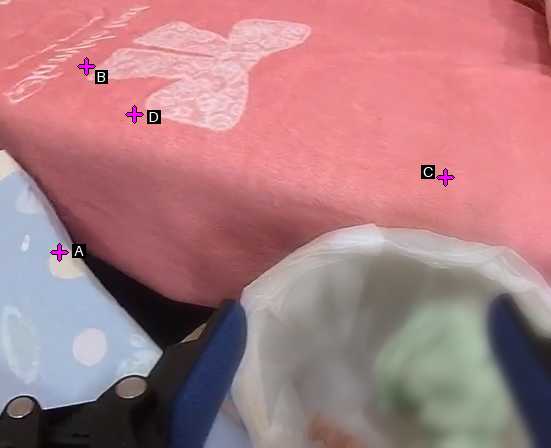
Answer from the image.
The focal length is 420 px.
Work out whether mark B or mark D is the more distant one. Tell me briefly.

The more distant is mark B.

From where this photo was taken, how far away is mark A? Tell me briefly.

Around 34.5 cm.

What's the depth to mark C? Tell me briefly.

The depth is 36.0 cm.

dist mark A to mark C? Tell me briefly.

Around 35.8 cm.

